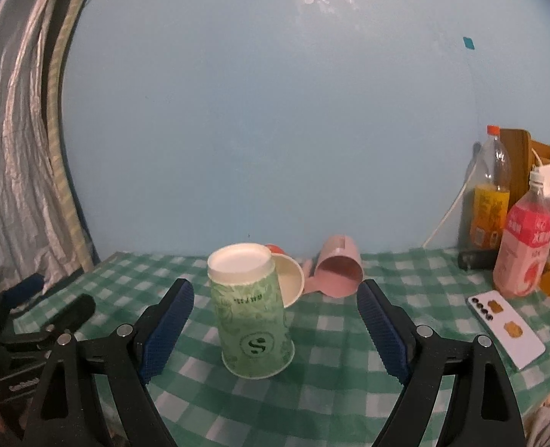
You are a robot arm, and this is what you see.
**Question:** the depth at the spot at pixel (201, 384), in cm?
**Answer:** 20 cm

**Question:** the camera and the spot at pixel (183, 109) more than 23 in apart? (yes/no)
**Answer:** No

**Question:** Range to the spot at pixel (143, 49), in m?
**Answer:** 0.39 m

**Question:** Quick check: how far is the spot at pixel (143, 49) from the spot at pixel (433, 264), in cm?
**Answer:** 79 cm

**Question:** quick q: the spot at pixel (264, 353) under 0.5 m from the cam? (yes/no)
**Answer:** Yes

